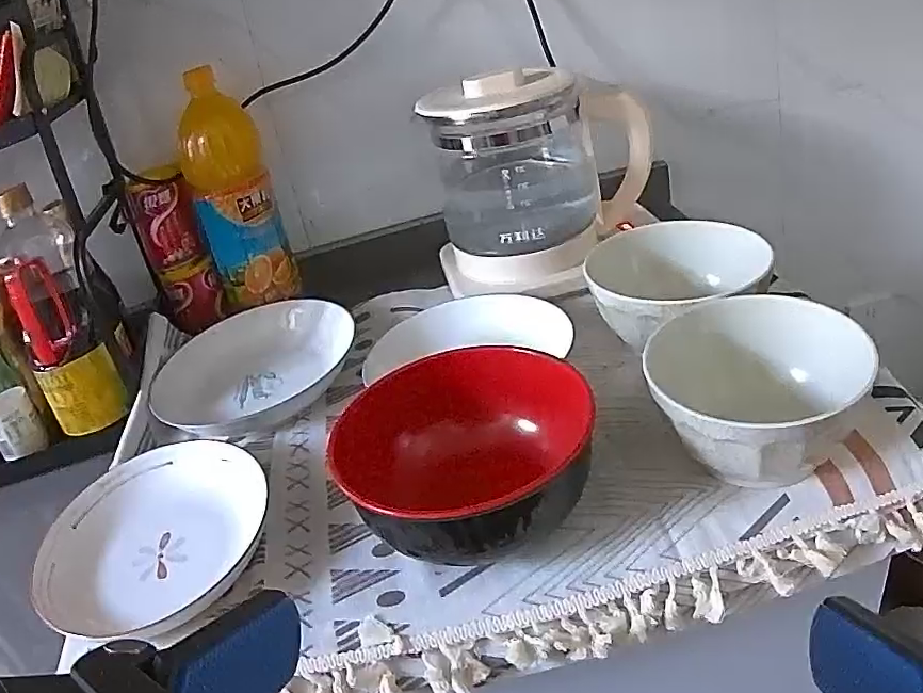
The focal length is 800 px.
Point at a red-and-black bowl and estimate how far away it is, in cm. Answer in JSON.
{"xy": [459, 440], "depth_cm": 53.2}
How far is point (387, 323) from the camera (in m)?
0.728
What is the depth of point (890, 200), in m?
1.001
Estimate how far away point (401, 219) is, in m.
0.836
